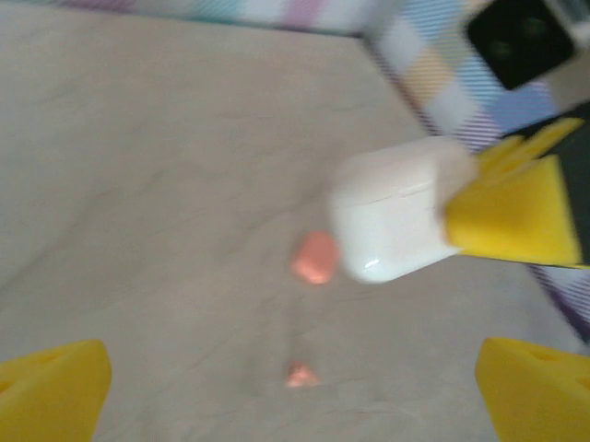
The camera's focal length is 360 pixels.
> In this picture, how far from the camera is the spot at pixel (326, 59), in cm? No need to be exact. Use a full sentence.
Looking through the camera, the spot at pixel (326, 59) is about 66 centimetres away.
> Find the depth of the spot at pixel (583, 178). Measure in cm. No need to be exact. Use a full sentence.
Seen from the camera, the spot at pixel (583, 178) lies at a depth of 11 centimetres.
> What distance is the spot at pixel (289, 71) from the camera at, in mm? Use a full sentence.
Measured from the camera, the spot at pixel (289, 71) is 587 millimetres away.
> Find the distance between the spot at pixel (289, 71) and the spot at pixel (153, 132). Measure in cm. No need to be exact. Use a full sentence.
The 3D distance between the spot at pixel (289, 71) and the spot at pixel (153, 132) comes to 28 centimetres.
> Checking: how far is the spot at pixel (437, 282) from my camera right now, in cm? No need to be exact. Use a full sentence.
Relative to the camera, the spot at pixel (437, 282) sits at a depth of 49 centimetres.
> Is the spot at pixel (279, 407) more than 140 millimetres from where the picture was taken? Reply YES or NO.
YES
